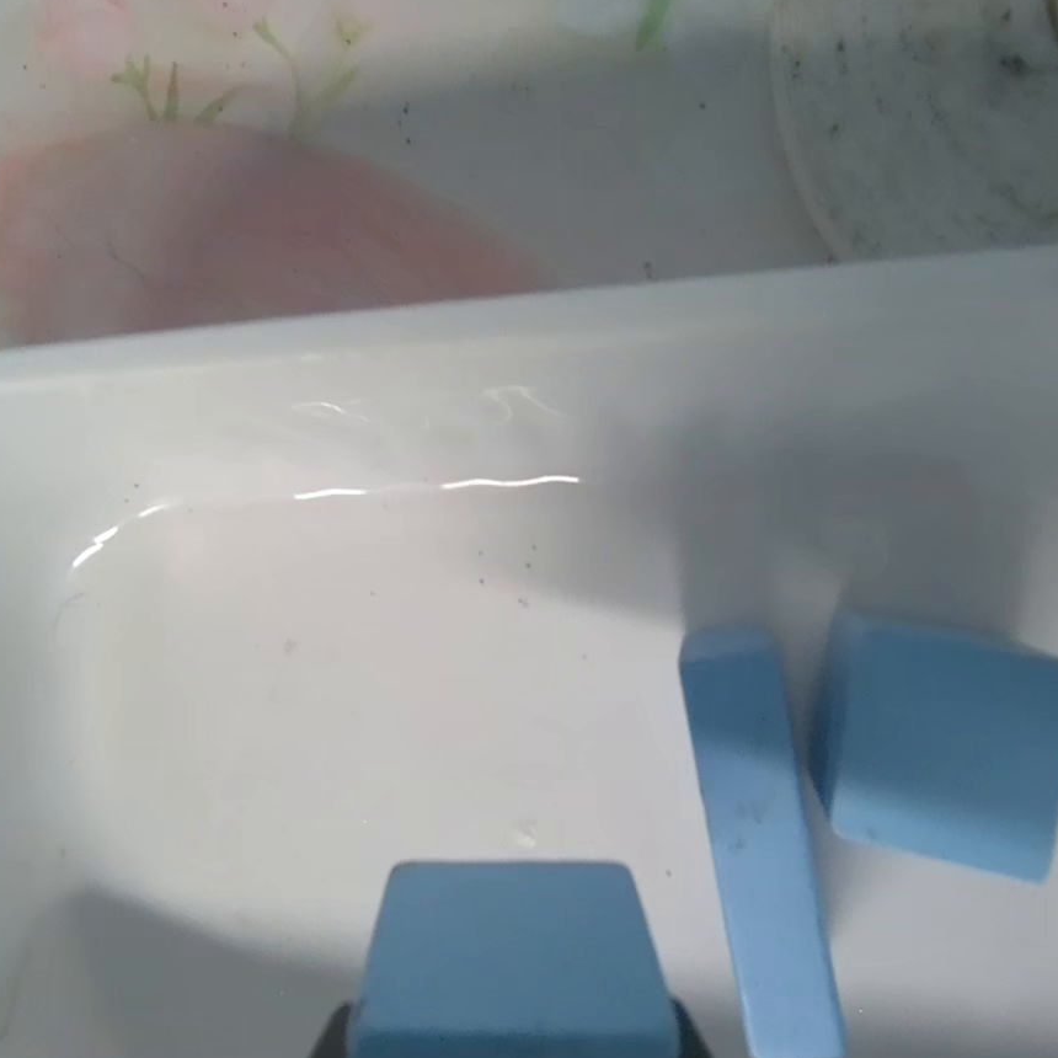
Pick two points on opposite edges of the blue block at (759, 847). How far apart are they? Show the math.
Actual span ≈ 1.4 cm
Opposite edges: (713, 856), (809, 838)
Span in pixels = √((809 - 713)² + (856 - 838)²) = 98 px
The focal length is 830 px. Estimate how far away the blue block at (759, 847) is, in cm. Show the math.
Distance from the camera = focal length · actual span / span in pixels = 830 · 1.4 / 98 = 11.9 cm
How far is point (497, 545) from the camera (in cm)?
16.4
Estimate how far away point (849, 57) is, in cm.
14.6
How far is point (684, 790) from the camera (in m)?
0.16
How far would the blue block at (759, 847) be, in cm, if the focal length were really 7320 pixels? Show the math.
Distance from the camera = focal length · actual span / span in pixels = 7320 · 1.4 / 98 = 104.6 cm
